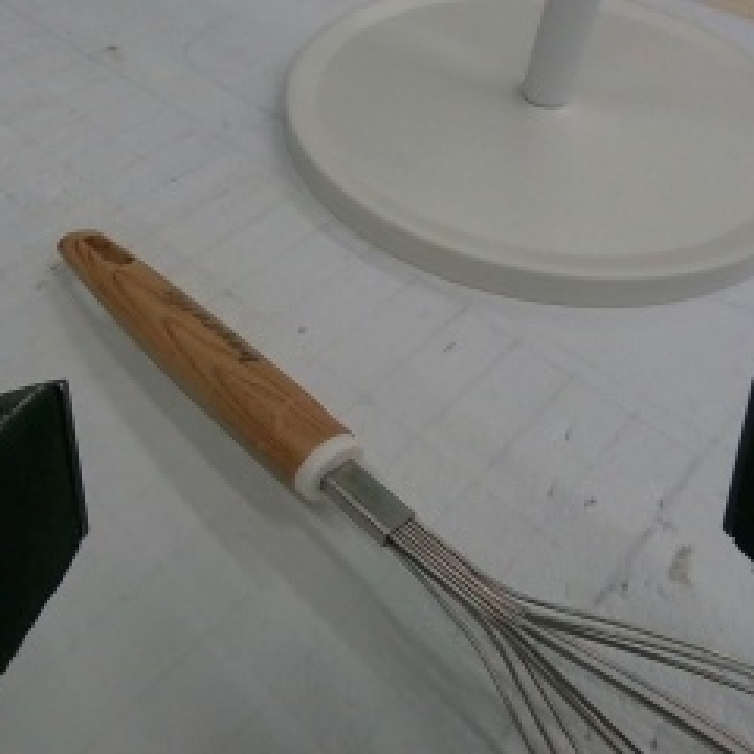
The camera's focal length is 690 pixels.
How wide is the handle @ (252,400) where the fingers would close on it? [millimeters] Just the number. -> 19
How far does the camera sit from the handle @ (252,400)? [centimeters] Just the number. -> 16.3
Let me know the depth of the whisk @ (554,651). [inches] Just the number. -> 5.9
